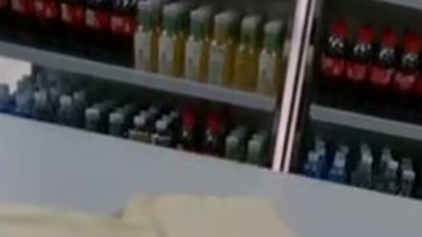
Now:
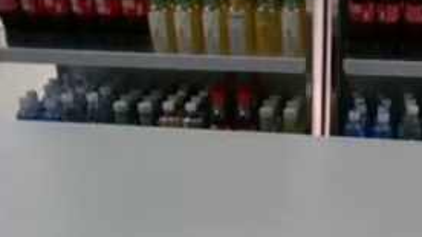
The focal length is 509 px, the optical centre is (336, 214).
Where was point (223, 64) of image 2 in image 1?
[198, 91]
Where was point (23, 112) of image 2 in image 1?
out of view
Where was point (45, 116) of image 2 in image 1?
[14, 111]
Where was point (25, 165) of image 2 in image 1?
[19, 158]
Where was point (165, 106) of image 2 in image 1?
[137, 120]
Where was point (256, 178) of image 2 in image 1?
[223, 199]
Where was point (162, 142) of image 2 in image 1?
[144, 157]
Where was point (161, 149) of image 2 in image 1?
[142, 162]
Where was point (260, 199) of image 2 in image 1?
[226, 217]
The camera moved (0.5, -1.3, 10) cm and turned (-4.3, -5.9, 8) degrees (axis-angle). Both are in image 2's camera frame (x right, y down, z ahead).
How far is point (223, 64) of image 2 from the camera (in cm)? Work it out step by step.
Same point in image 1: (198, 91)
Lens distortion: small
With the camera's turn undone = (198, 91) rotated by (4.3, 5.9, -8) degrees = (232, 70)
Shift in x = 232 - 223 = 9 px, too small to triangulate
Depth ≈ 138.6 cm
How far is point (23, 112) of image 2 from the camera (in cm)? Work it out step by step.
Same point in image 1: out of view, so can't triangulate
Depth ≈ 150.3 cm
